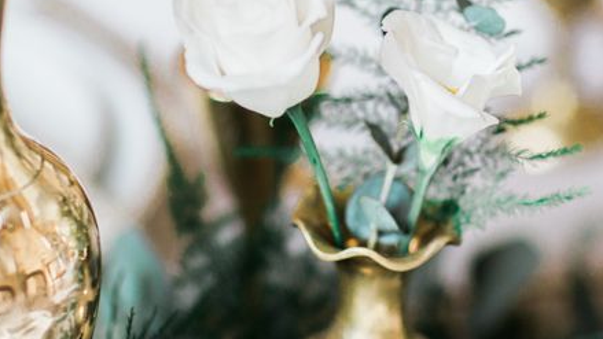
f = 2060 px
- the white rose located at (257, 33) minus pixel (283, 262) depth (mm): -175
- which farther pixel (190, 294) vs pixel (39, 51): pixel (39, 51)
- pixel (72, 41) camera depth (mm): 960
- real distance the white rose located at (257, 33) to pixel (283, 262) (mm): 193
